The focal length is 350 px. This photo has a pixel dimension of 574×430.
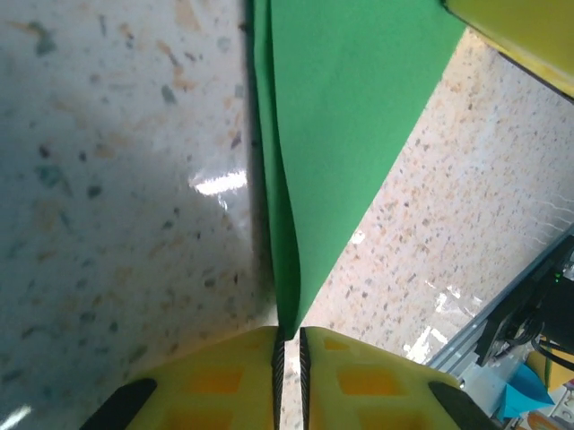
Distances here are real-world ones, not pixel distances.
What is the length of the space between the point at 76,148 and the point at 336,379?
58 mm

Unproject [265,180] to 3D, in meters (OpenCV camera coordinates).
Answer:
(-0.005, -0.007, 0.075)

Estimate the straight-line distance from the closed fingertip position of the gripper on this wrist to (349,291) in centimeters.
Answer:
3.5

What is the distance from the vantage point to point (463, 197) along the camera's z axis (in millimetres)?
150

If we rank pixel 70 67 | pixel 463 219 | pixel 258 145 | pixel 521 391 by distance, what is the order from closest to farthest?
pixel 70 67
pixel 258 145
pixel 463 219
pixel 521 391

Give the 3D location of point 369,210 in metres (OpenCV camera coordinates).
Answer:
(0.025, -0.001, 0.107)

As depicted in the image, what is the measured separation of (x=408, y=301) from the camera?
16.0 cm

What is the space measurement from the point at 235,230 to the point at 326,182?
0.078 ft

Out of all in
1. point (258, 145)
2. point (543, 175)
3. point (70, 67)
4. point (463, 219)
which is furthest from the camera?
point (543, 175)

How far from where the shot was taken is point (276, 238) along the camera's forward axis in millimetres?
80

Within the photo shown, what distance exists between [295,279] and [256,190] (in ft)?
0.09

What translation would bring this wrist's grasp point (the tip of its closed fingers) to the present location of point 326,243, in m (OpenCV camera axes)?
(0.009, -0.027, -0.003)

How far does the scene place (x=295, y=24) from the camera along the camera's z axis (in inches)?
2.47

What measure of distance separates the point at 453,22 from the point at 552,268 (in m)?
0.36

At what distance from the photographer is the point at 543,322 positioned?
0.33 metres

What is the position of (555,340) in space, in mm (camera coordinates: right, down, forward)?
(261, 123, 335)

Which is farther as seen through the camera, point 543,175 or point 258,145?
point 543,175

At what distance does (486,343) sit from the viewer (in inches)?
12.27

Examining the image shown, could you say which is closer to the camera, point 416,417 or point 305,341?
point 416,417

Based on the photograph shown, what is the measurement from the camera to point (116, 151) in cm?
5.4

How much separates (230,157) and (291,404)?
101 millimetres

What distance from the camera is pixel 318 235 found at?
0.09 meters

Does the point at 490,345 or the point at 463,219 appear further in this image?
the point at 490,345

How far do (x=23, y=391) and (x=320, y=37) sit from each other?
84 mm

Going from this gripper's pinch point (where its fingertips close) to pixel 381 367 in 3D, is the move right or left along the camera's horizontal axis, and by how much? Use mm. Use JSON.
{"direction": "right", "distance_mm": 17}

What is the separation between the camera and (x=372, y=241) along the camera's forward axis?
0.12 m

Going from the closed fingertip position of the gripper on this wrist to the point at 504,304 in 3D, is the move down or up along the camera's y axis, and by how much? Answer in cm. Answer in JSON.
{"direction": "down", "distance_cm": 4.5}
